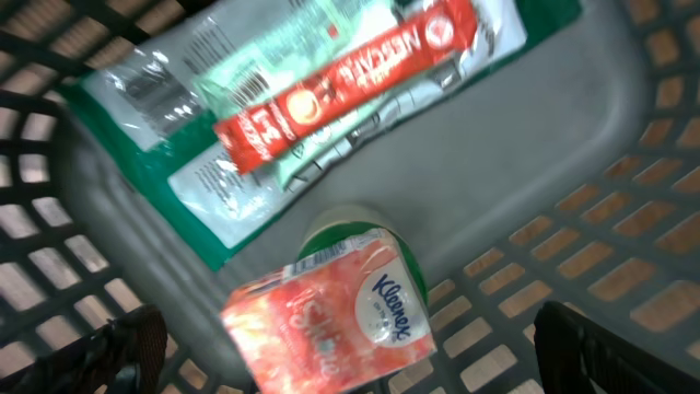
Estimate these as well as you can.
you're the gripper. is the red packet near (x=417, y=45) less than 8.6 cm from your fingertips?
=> no
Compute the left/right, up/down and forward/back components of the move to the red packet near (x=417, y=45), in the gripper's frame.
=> right 3.6 cm, then up 6.2 cm, then forward 13.4 cm
